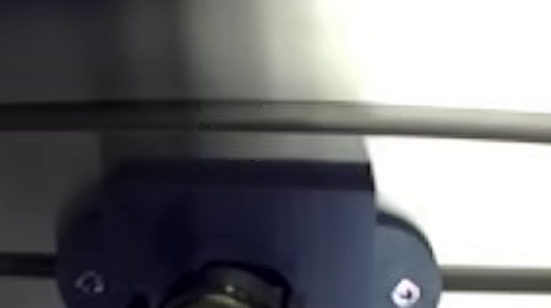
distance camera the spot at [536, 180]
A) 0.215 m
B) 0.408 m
A) 0.215 m
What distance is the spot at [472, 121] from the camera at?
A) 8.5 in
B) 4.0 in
A) 8.5 in
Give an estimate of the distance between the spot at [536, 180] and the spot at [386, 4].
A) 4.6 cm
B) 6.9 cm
B) 6.9 cm
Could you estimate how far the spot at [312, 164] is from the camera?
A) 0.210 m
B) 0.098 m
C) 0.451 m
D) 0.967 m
A) 0.210 m
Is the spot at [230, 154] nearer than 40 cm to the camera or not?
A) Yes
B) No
A) Yes
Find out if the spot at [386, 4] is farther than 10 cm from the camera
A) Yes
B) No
A) Yes
